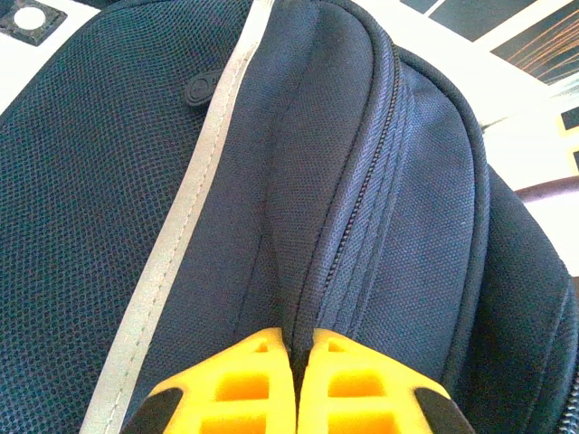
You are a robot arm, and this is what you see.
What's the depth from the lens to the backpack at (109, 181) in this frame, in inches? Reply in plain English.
Depth: 5.0 inches.

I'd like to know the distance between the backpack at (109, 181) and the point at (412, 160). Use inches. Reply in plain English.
I get 4.2 inches.

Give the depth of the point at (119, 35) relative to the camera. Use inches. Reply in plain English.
Around 5.4 inches.

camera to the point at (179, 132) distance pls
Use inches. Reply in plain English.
The point at (179, 132) sits about 5.1 inches away.

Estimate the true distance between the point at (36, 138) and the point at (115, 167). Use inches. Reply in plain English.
The distance is about 1.3 inches.

